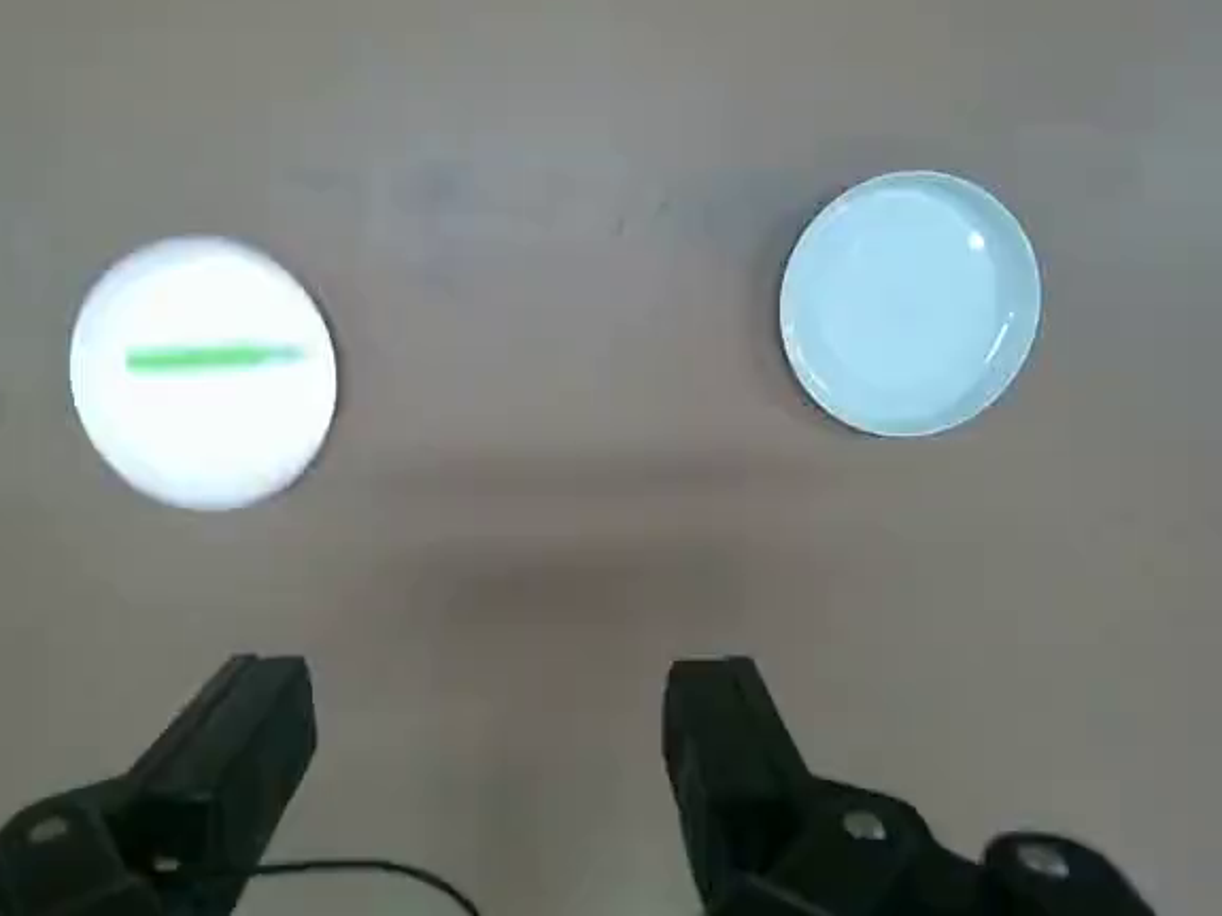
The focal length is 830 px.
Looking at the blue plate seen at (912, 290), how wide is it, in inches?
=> 7.4in
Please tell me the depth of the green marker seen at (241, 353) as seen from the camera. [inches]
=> 22.6in
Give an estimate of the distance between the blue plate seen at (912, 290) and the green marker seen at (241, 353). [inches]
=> 18.8in
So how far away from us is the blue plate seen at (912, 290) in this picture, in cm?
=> 58.7cm
